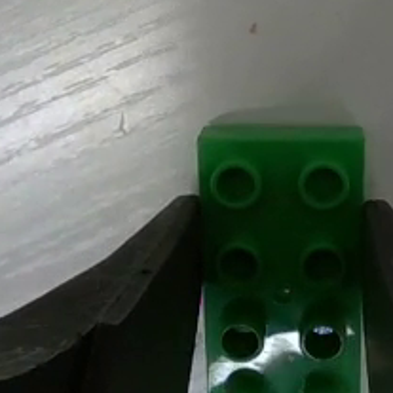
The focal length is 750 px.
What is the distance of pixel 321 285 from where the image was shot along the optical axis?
0.138m

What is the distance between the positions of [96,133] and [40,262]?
31 millimetres

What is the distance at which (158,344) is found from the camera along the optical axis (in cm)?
10.9

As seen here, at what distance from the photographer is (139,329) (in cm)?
9.7

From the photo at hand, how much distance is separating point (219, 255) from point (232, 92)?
0.102 feet

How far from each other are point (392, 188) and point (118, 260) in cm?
6.0

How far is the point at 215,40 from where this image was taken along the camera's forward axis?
14.0 cm

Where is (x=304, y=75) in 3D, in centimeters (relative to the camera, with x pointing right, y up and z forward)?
(2.1, 2.3, 14.0)

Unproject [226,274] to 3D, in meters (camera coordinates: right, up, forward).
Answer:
(0.006, -0.014, 0.142)

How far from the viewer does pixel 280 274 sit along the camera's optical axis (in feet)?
0.464

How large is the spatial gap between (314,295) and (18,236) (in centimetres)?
6.2

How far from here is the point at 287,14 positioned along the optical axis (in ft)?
0.447

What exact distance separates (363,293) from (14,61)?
0.079 m

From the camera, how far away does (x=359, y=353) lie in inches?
5.67

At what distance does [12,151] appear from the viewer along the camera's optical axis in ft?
0.505

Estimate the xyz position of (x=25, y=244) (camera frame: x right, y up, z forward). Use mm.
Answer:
(-34, -9, 161)

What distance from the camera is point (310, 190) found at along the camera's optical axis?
0.136 meters
